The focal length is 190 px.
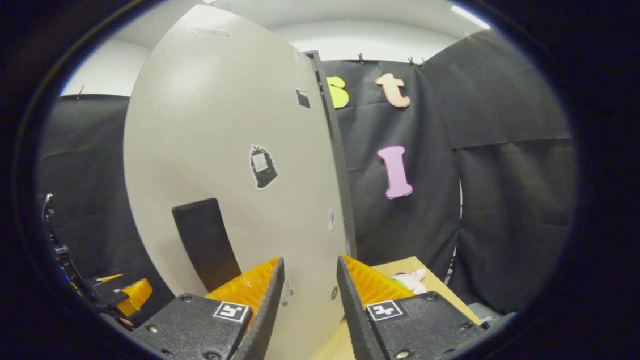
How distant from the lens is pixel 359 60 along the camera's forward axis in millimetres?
863

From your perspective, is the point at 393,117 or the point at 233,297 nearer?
the point at 233,297

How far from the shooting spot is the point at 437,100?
31.88 inches

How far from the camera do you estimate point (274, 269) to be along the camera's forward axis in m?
0.124

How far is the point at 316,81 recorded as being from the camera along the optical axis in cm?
37.4

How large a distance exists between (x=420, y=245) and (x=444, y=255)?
25.7 centimetres

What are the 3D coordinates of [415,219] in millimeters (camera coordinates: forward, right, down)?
(894, 536, 239)

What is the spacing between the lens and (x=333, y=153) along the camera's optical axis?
39.7 centimetres

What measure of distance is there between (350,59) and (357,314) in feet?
4.029

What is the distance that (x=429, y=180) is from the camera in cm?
86.8

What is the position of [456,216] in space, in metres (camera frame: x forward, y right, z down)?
(0.855, 0.840, 0.234)

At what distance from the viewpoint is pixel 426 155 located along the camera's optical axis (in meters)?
0.861

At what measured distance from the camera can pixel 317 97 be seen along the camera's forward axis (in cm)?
36.6

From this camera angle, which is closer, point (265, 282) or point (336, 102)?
point (265, 282)

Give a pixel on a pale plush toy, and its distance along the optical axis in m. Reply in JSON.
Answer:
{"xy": [413, 279], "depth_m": 0.499}

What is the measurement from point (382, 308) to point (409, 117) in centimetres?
102.9

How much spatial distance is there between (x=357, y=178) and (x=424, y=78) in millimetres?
854

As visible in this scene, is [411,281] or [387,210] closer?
[411,281]
